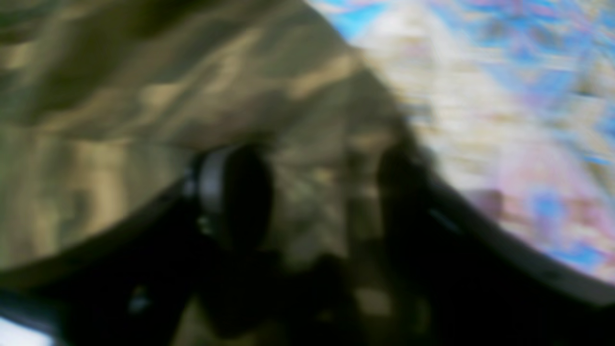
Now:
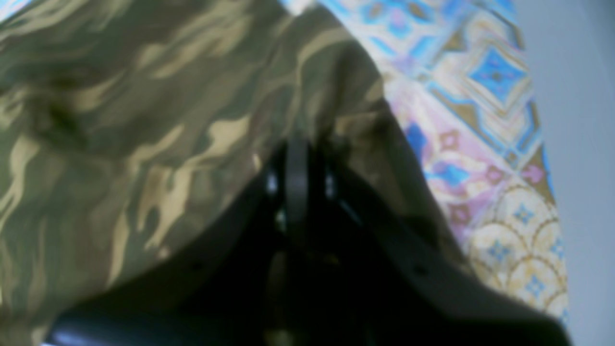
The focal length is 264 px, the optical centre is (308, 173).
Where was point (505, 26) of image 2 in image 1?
out of view
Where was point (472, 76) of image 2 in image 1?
out of view
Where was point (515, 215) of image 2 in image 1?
out of view
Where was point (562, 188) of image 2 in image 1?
out of view
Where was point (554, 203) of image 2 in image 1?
out of view
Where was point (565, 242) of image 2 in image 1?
out of view
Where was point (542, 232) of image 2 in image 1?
out of view
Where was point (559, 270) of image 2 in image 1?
out of view
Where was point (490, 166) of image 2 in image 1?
out of view
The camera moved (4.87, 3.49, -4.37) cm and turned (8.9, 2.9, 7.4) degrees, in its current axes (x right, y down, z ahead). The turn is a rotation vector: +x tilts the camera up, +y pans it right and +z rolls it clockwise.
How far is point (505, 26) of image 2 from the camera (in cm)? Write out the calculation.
In image 1: out of view, so can't triangulate
Estimated depth ≈ 17.5 cm
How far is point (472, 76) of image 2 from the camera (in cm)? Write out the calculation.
In image 1: out of view, so can't triangulate
Estimated depth ≈ 16.7 cm
